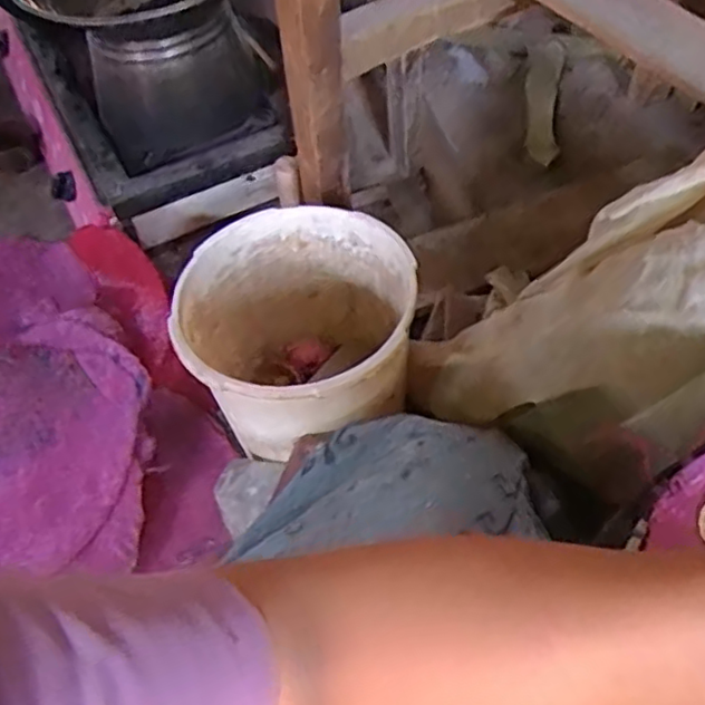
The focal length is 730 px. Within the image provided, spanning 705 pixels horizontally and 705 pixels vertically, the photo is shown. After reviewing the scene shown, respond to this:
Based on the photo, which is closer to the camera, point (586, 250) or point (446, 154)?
point (586, 250)

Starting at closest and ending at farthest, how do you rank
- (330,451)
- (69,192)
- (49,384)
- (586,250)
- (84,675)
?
(84,675)
(330,451)
(586,250)
(49,384)
(69,192)

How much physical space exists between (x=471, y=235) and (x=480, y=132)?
34.8 cm

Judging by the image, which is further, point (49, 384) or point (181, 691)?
point (49, 384)

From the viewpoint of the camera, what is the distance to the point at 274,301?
85.3 cm

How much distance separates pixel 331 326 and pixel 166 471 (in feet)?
0.841

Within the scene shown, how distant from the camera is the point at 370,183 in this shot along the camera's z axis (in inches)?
45.76

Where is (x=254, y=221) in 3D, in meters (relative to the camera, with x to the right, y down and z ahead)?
(-0.101, -0.136, 0.752)

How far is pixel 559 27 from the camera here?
1.406 m

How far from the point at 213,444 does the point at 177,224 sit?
34.1cm

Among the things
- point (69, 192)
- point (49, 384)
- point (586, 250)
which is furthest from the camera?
point (69, 192)

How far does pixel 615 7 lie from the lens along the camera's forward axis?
2.433 ft

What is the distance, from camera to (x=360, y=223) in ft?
2.436

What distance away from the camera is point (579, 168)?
115.3cm

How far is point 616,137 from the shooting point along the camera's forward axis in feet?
3.942

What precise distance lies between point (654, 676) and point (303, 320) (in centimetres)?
66.4

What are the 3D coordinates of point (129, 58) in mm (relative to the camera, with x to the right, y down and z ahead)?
(-277, -366, 903)

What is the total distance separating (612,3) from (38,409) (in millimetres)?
796

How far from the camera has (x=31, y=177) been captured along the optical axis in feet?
3.809

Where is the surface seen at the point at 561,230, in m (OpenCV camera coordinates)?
(0.299, -0.175, 1.038)

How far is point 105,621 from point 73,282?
86.6cm

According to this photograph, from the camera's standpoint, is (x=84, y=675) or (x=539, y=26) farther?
(x=539, y=26)

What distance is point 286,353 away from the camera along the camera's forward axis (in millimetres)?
869
